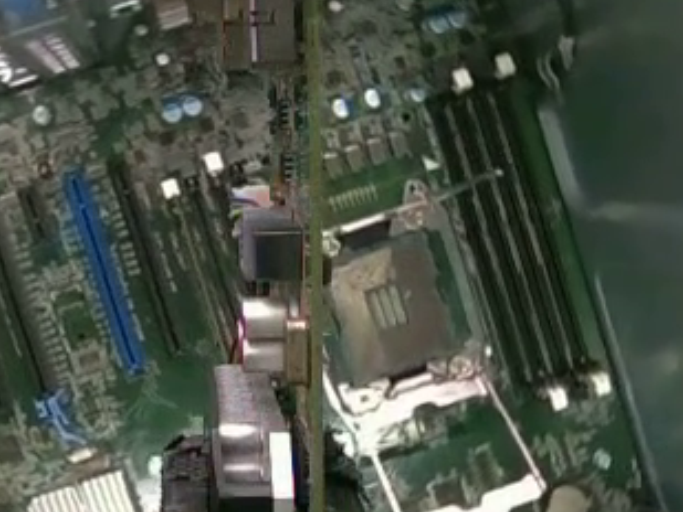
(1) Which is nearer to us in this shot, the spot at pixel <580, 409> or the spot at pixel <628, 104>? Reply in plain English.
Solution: The spot at pixel <628, 104>, by the look of it.
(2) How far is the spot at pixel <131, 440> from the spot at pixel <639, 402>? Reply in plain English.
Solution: 22.6cm or so.
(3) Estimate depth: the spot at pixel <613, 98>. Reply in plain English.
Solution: The depth is 33.8cm.
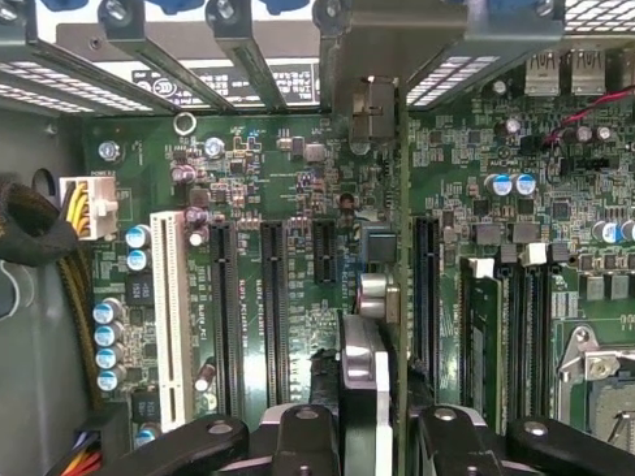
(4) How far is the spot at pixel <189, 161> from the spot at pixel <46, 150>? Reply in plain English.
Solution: 5.1cm or so.
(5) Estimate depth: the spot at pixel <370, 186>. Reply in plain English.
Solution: The depth is 20.7cm.
